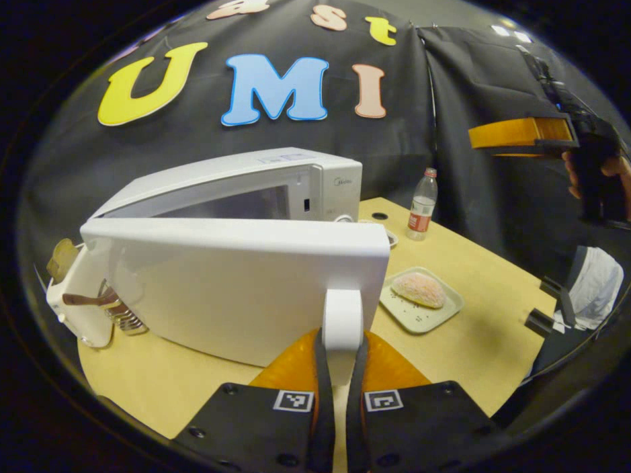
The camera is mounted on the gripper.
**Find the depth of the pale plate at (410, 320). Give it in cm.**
32.5

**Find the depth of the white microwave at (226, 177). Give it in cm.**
25.2

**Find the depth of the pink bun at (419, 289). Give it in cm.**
37.3

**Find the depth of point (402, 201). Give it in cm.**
95.6

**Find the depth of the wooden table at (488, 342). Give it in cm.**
24.8

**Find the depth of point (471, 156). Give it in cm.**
71.0

